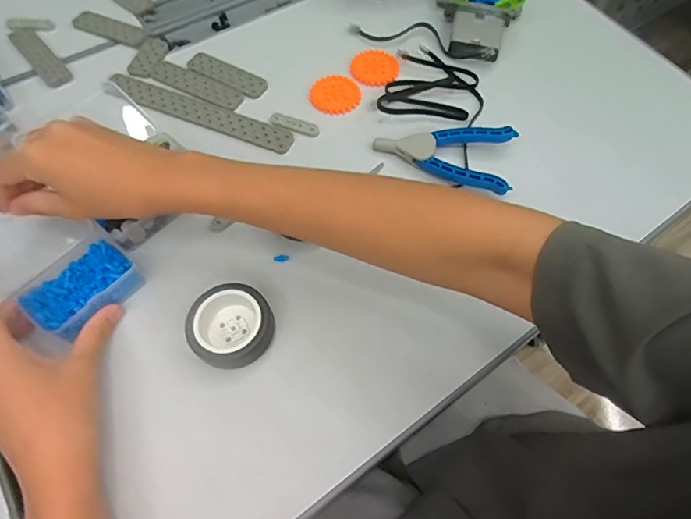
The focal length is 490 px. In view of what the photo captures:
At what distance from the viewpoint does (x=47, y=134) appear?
0.34m

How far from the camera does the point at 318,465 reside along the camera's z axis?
0.35 meters

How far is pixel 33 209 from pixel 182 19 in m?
0.30

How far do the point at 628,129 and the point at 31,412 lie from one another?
643 mm

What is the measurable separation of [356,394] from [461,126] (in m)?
0.27

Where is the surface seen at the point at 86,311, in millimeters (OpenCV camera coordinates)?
(-187, 36, 386)

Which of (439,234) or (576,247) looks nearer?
(576,247)

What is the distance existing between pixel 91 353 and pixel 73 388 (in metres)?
0.03

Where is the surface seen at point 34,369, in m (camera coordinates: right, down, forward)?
(-0.192, 0.067, 0.336)

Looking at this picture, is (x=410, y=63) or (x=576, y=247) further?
(x=410, y=63)

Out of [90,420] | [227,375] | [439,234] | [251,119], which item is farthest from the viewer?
[251,119]

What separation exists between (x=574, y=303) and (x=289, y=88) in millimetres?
367

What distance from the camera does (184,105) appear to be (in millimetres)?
490

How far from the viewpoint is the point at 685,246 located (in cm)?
107.6

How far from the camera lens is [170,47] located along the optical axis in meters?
0.54

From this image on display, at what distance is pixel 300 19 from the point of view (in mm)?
546

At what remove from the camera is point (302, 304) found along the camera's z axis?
401 millimetres

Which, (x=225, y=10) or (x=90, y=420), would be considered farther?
(x=225, y=10)

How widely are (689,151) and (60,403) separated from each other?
0.65m

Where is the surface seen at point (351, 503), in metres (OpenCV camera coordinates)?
(0.008, 0.225, 0.474)

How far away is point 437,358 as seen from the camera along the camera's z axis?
0.38 meters

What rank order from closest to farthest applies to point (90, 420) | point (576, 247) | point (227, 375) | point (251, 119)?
1. point (576, 247)
2. point (90, 420)
3. point (227, 375)
4. point (251, 119)

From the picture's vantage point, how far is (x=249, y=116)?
0.48 metres
